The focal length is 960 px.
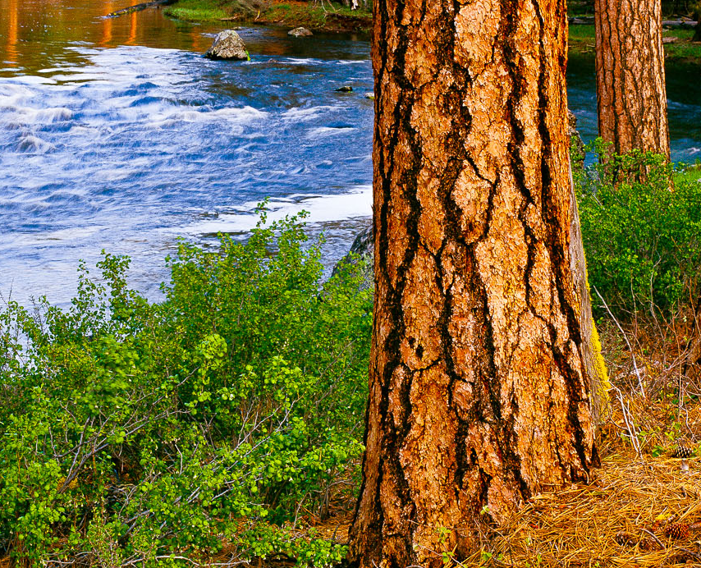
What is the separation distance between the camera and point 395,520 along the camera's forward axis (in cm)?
298

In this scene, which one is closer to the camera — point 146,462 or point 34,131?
point 146,462

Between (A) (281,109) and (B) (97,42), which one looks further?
(B) (97,42)

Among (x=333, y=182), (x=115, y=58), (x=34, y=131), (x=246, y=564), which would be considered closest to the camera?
(x=246, y=564)

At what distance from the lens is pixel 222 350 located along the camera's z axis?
148 inches

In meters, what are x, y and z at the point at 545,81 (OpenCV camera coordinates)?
(0.57, -0.60, 2.85)

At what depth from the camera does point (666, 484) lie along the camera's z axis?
3.01 m

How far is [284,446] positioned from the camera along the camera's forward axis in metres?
3.65

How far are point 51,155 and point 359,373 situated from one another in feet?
38.6

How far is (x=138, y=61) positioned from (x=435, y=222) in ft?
66.1

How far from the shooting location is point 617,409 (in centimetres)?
339

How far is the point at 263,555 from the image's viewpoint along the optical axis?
3263mm

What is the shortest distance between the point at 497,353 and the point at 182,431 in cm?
161

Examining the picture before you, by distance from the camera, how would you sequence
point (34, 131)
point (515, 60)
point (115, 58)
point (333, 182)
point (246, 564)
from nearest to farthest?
point (515, 60)
point (246, 564)
point (333, 182)
point (34, 131)
point (115, 58)

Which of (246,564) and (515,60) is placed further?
(246,564)

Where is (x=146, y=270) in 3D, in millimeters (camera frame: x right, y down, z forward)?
(-2083, -139, 9643)

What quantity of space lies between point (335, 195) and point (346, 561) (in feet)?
31.9

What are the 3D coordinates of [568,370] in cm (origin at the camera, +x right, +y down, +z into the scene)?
(65, 26, 298)

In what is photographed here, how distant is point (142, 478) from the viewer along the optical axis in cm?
402

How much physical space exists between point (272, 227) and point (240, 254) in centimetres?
29

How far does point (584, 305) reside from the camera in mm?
3135

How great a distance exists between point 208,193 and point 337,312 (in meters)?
8.64

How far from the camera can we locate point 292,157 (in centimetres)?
1474
